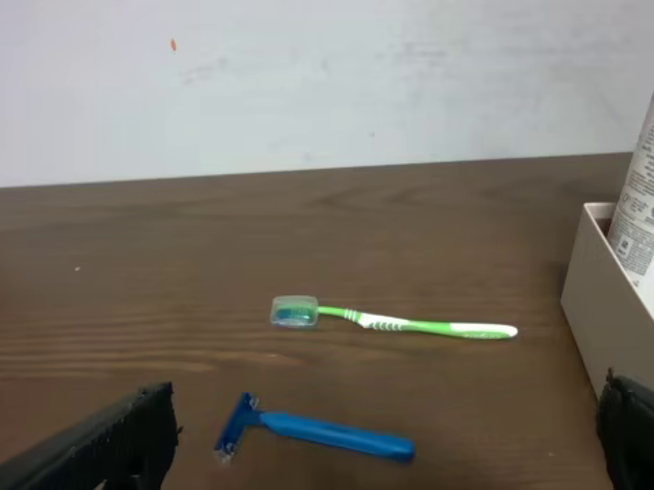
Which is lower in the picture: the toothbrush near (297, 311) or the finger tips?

The finger tips

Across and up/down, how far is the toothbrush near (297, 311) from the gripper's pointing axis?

Left: 6.2 cm; down: 12.5 cm

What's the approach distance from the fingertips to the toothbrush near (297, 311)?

21.7 cm

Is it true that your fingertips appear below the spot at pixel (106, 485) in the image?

No

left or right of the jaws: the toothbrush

Left

